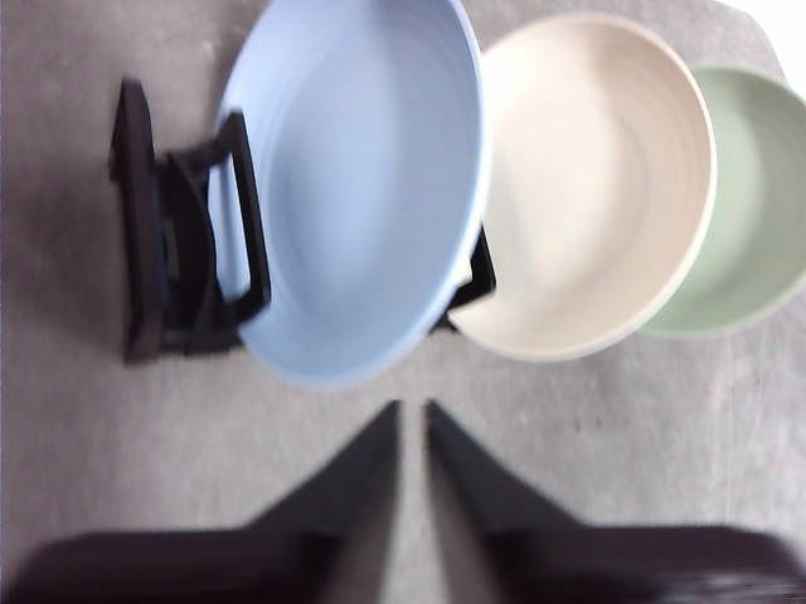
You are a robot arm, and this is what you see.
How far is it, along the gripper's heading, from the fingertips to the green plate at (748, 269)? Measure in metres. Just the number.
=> 0.276
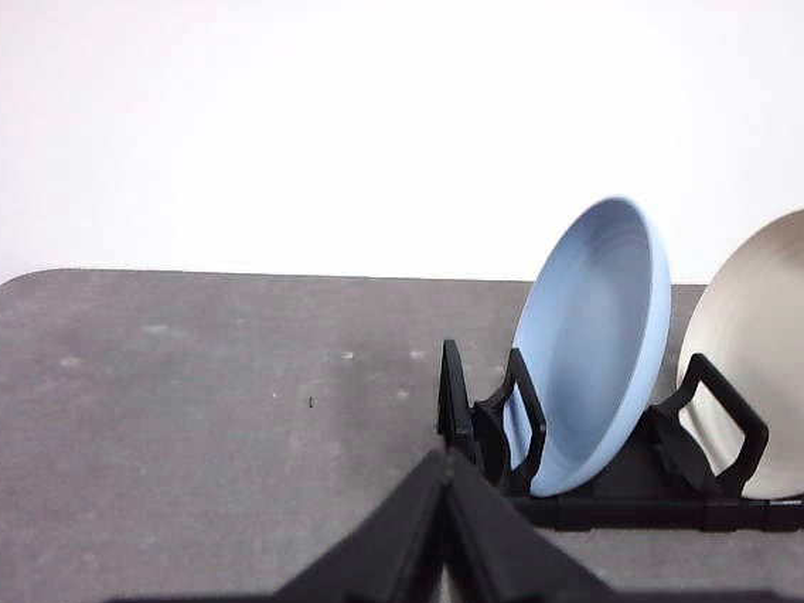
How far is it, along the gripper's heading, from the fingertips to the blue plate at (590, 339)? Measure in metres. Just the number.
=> 0.322
